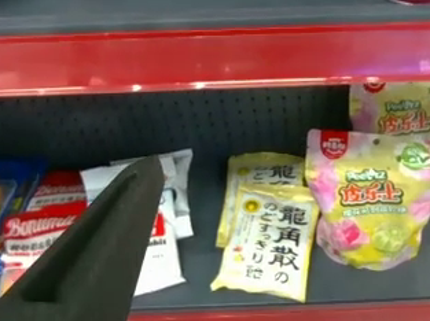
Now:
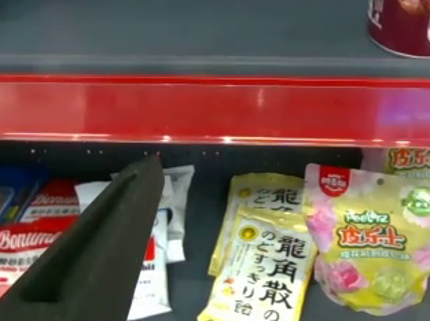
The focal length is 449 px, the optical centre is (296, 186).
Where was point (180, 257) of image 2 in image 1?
[188, 232]
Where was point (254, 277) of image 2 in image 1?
[262, 244]
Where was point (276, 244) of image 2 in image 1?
[279, 214]
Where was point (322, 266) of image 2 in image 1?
[324, 228]
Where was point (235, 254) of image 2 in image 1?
[241, 225]
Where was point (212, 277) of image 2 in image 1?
[220, 248]
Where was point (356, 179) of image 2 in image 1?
[354, 140]
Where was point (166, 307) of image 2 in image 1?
[180, 278]
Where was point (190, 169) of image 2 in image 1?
[188, 153]
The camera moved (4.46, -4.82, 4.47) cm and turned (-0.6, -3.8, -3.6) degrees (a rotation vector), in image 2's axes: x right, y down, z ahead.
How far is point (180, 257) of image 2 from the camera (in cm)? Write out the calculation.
Match in image 1: (188, 232)
Lens distortion: small
Corrected for the turn = (188, 232) rotated by (0.6, 3.8, 3.6) degrees = (217, 221)
Parallax in x = 217 − 180 = 37 px
Pixels from centre = 217 − 296 = -79 px
Depth = (focal length × move right − pixels from centre × move ahead) ÷ parallax = (449 × 4.46 − (-79) × 4.47) ÷ 37 = (2002.54 − (-353.13)) ÷ 37 = 2355.67 ÷ 37 = 63.7 cm
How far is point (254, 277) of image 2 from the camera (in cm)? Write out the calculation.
Match in image 1: (262, 244)
Lens distortion: small
Corrected for the turn = (262, 244) rotated by (0.6, 3.8, 3.6) degrees = (288, 238)
Parallax in y = 238 − 277 = -39 px
Pixels from centre = 238 − 186 = 52 px
Depth = (focal length × move down − pixels from centre × move ahead) ÷ parallax = (449 × (-4.82) − 52 × 4.47) ÷ (-39) = (-2164.18 − 232.44) ÷ (-39) = -2396.62 ÷ (-39) = 61.5 cm
